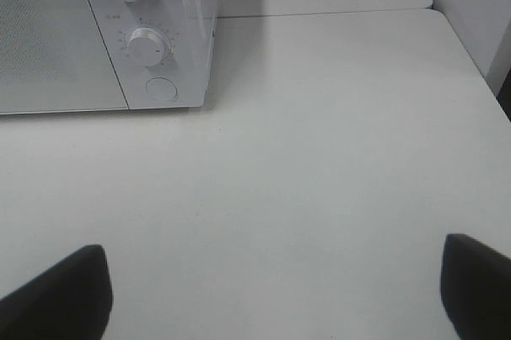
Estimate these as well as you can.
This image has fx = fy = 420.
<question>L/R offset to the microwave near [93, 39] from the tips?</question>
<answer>17.7 cm left</answer>
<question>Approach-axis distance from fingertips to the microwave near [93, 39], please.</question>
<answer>36.1 cm</answer>
